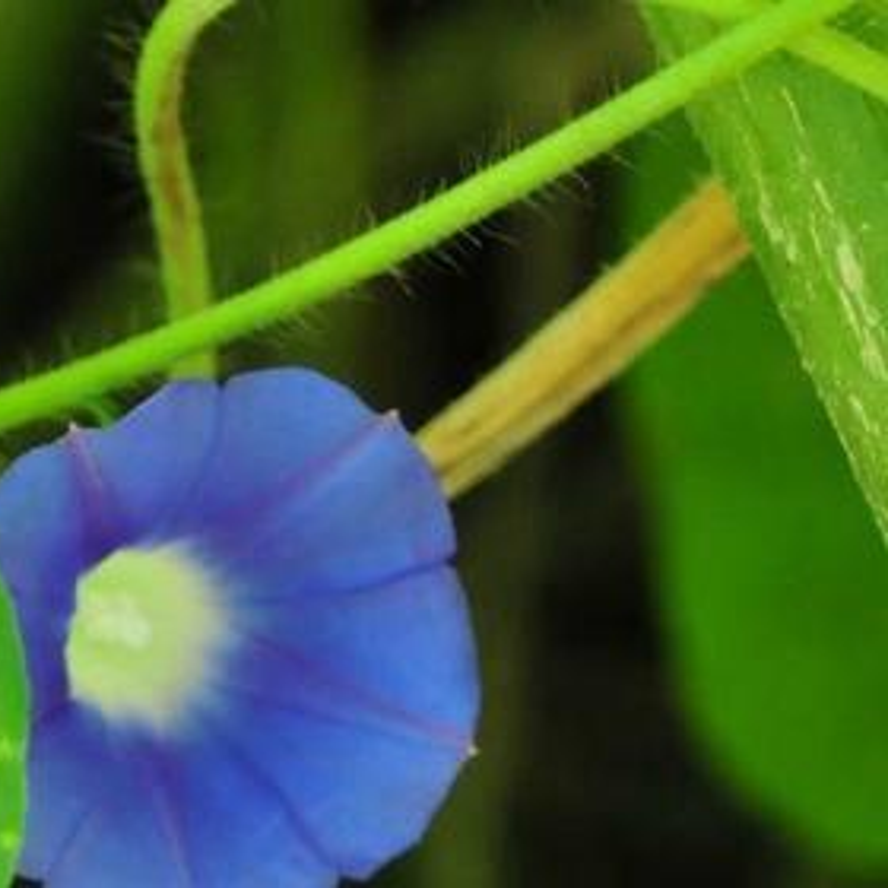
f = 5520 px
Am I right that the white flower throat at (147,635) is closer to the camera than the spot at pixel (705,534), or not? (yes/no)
yes

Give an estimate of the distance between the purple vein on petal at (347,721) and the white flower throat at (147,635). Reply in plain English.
approx 3.0cm

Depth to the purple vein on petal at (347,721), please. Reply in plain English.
Roughly 42.4cm.

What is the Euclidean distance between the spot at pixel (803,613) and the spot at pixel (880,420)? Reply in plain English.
Close to 16.5cm.

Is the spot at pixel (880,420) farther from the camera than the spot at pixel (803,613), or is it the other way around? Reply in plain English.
The spot at pixel (803,613), by depth.

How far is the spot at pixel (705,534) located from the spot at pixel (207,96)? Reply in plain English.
About 8.0cm, straight-line.

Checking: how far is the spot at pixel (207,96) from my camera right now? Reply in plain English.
I'd estimate 62.2cm.

